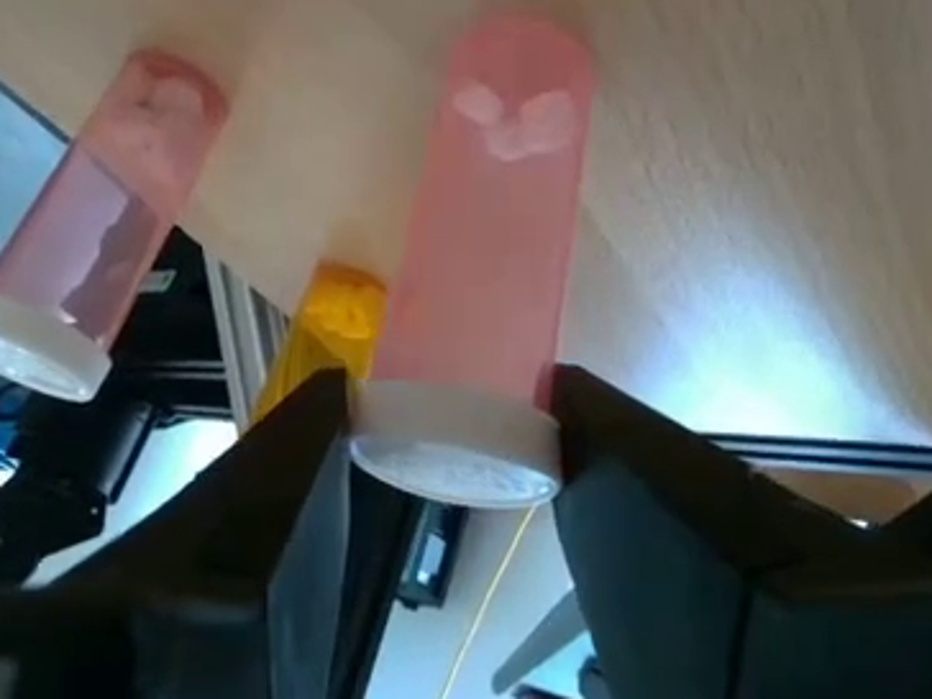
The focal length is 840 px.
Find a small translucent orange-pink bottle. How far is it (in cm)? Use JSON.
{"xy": [37, 321], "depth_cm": 12.8}
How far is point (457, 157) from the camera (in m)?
0.114
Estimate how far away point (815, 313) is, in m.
0.166
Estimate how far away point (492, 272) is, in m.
0.103
